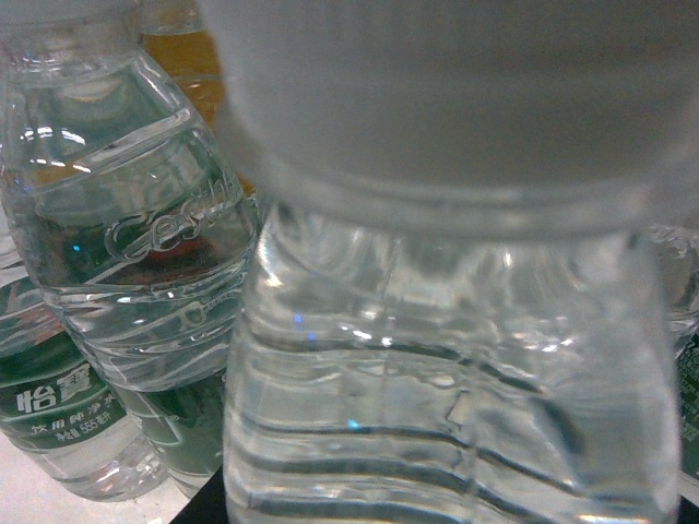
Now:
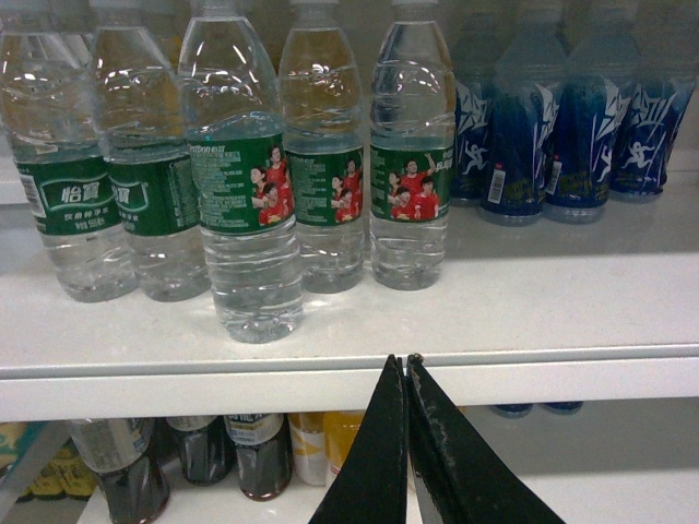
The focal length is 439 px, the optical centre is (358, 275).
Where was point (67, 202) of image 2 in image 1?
[30, 411]
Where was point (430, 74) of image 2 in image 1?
out of view
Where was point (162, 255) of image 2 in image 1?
hidden
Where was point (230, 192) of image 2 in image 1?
out of view
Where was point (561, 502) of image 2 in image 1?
out of view
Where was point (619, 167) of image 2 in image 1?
out of view
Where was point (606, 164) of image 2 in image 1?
out of view
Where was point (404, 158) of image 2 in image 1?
out of view
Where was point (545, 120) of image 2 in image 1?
out of view
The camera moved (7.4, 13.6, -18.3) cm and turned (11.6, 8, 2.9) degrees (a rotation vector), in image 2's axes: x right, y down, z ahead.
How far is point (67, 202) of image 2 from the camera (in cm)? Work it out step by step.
Match in image 1: (30, 411)
Lens distortion: small
Without the rotation = (30, 411) rotated by (-11.6, -8, -2.9) degrees = (-109, 567)
Disparity in y = 567 - 202 = 365 px
Pixels from centre = 567 - 275 = 292 px
Depth = (focal length * move down - pixels from centre * move ahead) / disparity = (439 * 13.6 - 292 * (-18.3)) / 365 = (5970.4 - (-5343.6)) / 365 = 11314 / 365 = 31.0 cm
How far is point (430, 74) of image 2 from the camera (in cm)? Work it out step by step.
Match in image 1: out of view, so can't triangulate
Depth by eye ≈ 29.3 cm
